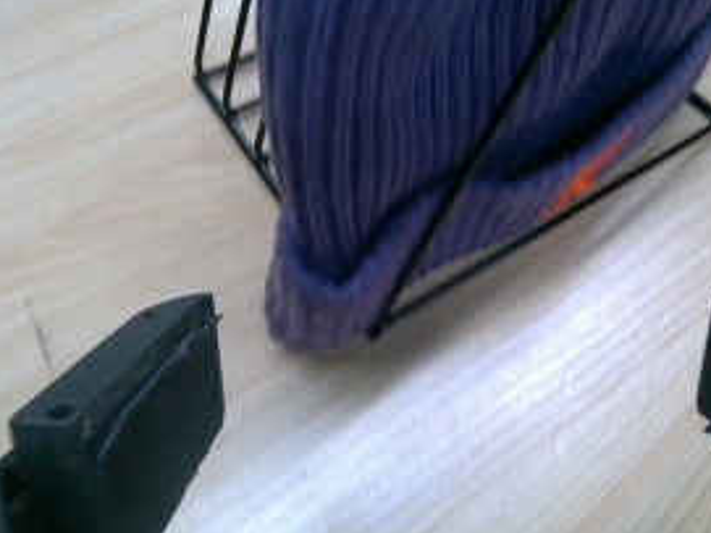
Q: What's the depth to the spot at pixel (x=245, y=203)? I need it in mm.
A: 241 mm
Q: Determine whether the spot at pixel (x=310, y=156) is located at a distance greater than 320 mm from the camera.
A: no
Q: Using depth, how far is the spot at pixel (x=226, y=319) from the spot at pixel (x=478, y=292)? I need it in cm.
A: 9.5 cm
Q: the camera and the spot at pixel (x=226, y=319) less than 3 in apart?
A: no
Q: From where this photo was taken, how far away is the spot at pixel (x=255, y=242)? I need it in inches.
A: 9.1 in
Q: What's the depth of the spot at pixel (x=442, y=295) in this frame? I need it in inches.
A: 8.4 in
